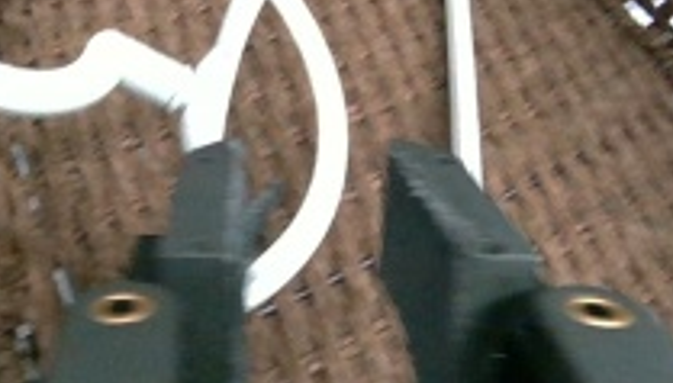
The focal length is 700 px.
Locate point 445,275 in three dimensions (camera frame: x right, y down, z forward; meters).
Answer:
(0.013, 0.010, 0.085)

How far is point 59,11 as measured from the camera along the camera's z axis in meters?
0.27

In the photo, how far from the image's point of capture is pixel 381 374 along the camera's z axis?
0.24 meters

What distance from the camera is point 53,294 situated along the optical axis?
0.23m

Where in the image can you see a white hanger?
(326, 123)

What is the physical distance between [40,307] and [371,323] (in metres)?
0.11

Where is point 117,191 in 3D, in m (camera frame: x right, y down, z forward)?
(-0.079, 0.000, 0.246)

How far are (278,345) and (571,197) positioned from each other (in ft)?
0.39

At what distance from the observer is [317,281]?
0.816 feet

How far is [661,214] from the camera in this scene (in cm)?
26.6

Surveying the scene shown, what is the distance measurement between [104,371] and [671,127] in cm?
26.8

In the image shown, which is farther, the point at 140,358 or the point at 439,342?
the point at 439,342

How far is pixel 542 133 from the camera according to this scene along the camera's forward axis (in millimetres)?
276

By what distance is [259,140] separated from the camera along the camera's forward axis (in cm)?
26.4

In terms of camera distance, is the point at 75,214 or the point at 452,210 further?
the point at 75,214

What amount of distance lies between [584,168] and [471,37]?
69 millimetres

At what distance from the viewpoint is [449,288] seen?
8.3 cm

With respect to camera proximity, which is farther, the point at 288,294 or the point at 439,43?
the point at 439,43
